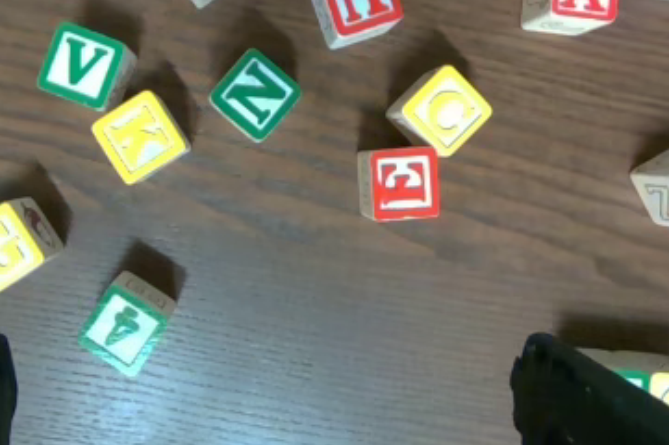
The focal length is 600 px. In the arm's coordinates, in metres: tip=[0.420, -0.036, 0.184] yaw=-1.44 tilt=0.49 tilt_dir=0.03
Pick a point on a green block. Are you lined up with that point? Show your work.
Green block: at (258, 91)
Where the gripper would land: (235, 240)
Offset right in the picture: about 0.009 m
Offset up in the picture: about 0.066 m
Picture right, in the arm's axes = (cos(yaw), sin(yaw)) = (cos(-1.44), sin(-1.44)) = (0.130, -0.991)
Picture up, in the arm's axes = (-sin(yaw), cos(yaw)) = (0.991, 0.130)
Move = offset right * picture right + offset up * picture up = 0.009 * (0.130, -0.991) + 0.066 * (0.991, 0.130) = (0.067, 0.000) m
Target = tip + move = (0.420, -0.036) + (0.067, 0.000) = (0.487, -0.036) m
Length of the move = sqrt(0.067^2 + 0.000^2) = 0.067 m
Lined up (within 0.02 m)? 0.067 >= 0.02, so no
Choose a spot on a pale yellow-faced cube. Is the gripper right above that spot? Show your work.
Pale yellow-faced cube: at (138, 134)
Where the gripper would land: (235, 240)
Offset right in the picture: about -0.041 m
Offset up in the picture: about 0.048 m
Picture right, in the arm's axes = (cos(yaw), sin(yaw)) = (cos(-1.44), sin(-1.44)) = (0.130, -0.991)
Picture up, in the arm's axes = (-sin(yaw), cos(yaw)) = (0.991, 0.130)
Move = offset right * picture right + offset up * picture up = -0.041 * (0.130, -0.991) + 0.048 * (0.991, 0.130) = (0.042, 0.047) m
Target = tip + move = (0.420, -0.036) + (0.042, 0.047) = (0.462, 0.011) m
Length of the move = sqrt(0.042^2 + 0.047^2) = 0.063 m
Lined up (within 0.02 m)? 0.063 >= 0.02, so no
